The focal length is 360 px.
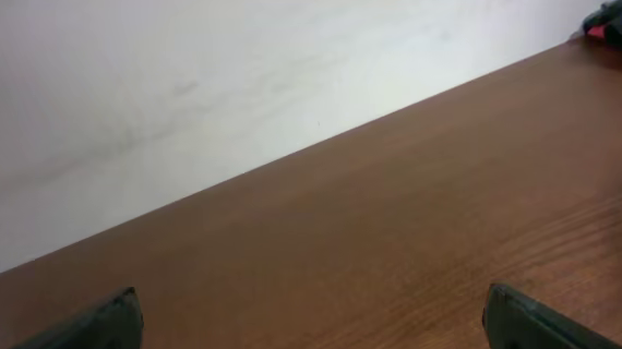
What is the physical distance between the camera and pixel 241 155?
0.623 m

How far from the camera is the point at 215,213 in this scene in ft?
1.758

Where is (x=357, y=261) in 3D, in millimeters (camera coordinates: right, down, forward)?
(47, 87, 354)

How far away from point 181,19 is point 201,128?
0.544 ft

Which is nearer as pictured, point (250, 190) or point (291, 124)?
point (250, 190)

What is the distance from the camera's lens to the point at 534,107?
1.662 ft

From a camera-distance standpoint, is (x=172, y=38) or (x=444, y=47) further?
(x=444, y=47)

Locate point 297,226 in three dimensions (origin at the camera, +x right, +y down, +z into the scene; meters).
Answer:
(-0.017, 0.065, 0.441)

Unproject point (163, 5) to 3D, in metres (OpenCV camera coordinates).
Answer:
(-0.212, -0.242, 0.510)

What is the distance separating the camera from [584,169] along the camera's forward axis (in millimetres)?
363

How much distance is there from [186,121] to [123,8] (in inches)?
7.03

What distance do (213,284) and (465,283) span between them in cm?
26.1

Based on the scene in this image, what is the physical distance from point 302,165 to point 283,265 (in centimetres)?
22.9

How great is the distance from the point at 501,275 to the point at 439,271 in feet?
0.162

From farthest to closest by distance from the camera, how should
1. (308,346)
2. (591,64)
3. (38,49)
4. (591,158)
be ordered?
(591,64), (38,49), (591,158), (308,346)

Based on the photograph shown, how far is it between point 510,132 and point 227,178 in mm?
450

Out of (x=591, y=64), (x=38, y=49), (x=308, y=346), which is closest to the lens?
(x=308, y=346)

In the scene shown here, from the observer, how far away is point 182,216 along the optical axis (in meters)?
0.563

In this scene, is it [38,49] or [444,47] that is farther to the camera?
[444,47]

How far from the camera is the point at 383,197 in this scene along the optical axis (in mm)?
433

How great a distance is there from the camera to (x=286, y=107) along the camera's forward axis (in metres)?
0.608

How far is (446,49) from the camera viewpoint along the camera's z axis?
2.086 ft

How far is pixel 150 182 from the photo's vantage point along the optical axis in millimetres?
604
